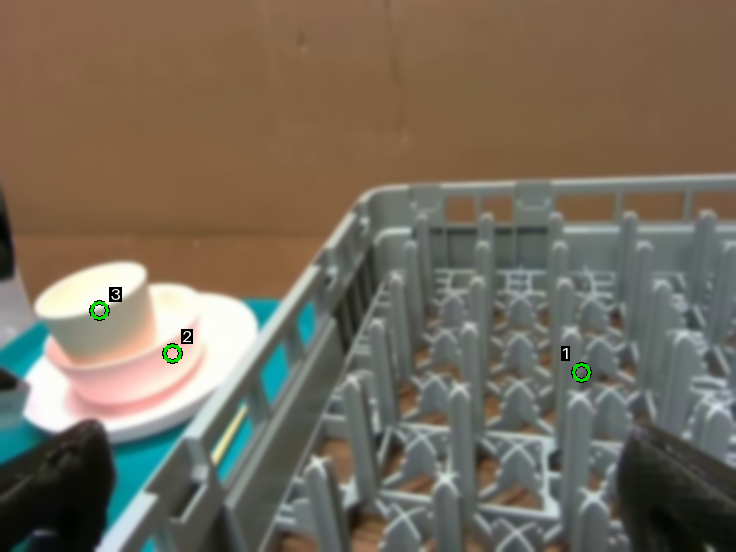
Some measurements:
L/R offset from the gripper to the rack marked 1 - 0.148 m to the right
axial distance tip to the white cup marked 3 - 0.237 m
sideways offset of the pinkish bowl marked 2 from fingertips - 0.141 m to the left
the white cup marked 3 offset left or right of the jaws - 0.181 m to the left
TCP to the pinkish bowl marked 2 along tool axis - 0.250 m
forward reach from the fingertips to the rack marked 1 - 0.225 m
